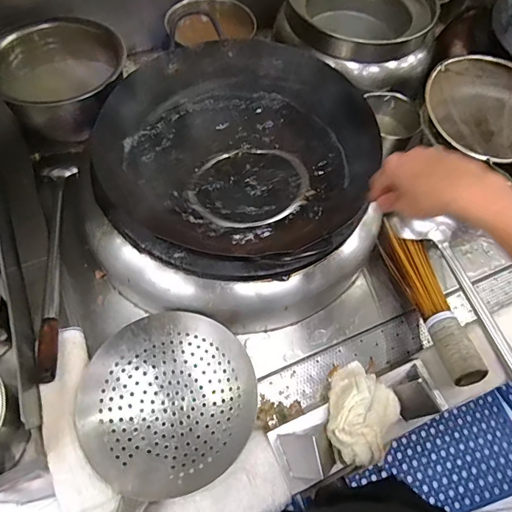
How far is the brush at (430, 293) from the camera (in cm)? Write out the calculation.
Opposite edges: (385, 217), (473, 384)
Physical size across the view ≈ 30.0 cm
Size in pixels = sqrt((473 - 385)^2 + (384 - 217)^2) = 189 px
Focal length ≈ 410 px
Depth = focal length * physical size / size in pixels = 410 * 30.0 / 189 = 65.1 cm
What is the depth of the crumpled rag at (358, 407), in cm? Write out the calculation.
Opposite edges: (357, 361), (357, 466)
Physical size across the view ≈ 13.9 cm
Size in pixels = 466 - 361 = 105 px
Depth = focal length * physical size / size in pixels = 410 * 13.9 / 105 = 54.3 cm
